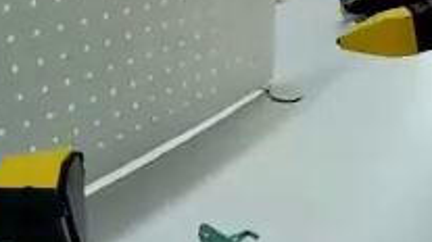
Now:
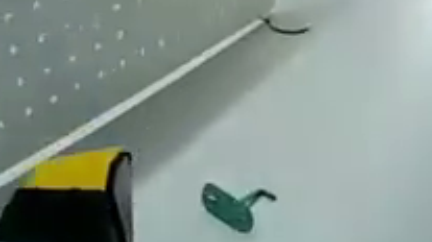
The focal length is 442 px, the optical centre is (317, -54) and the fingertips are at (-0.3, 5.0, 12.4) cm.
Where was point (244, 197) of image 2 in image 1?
[233, 235]
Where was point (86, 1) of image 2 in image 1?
[87, 86]
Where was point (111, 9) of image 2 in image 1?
[109, 93]
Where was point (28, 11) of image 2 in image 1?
[38, 93]
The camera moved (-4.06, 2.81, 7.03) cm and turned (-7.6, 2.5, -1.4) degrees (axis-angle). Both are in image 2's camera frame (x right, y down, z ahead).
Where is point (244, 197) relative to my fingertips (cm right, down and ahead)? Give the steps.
Match in image 1: (233, 235)
Lens distortion: too large to triangulate
Depth by eye ≈ 27.6 cm
Right of the camera ≈ -5.2 cm
Down from the camera ≈ 17.9 cm
From the fingertips = (right, down, depth) − fingertips = (-5.2, 17.9, 27.6) − (-0.3, 5.0, 12.4) = (-4.9, 12.9, 15.2) cm
Would closing now pinch that exact spot? no
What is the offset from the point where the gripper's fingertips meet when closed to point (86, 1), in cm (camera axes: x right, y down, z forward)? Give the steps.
Match in image 1: (87, 86)
Lens distortion: too large to triangulate
Depth by eye ≈ 30.4 cm
Right of the camera ≈ -17.7 cm
Down from the camera ≈ 4.2 cm
From the fingertips = (right, down, depth) − fingertips = (-17.7, 4.2, 30.4) − (-0.3, 5.0, 12.4) = (-17.4, -0.8, 18.0) cm
Would closing now pinch that exact spot? no
